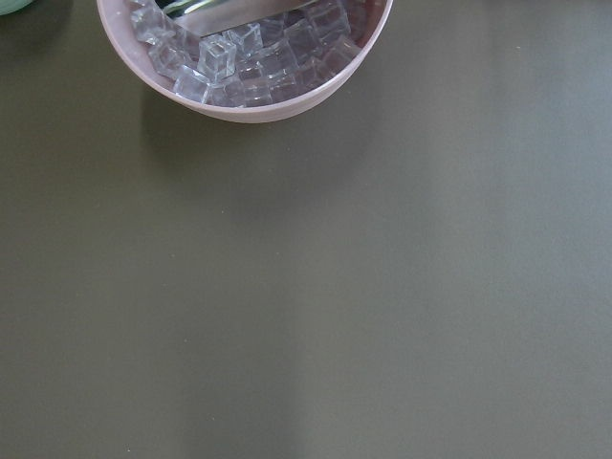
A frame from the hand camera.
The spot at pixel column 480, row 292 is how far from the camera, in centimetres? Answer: Close to 35.1cm.
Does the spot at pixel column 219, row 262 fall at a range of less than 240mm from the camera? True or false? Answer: False.
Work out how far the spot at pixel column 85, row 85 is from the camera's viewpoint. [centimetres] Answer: About 37.9cm.
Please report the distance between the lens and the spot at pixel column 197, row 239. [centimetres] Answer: Somewhere near 36.1cm.
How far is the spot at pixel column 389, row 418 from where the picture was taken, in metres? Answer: Roughly 0.342m.
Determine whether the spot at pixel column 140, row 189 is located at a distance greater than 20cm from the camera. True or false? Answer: True.
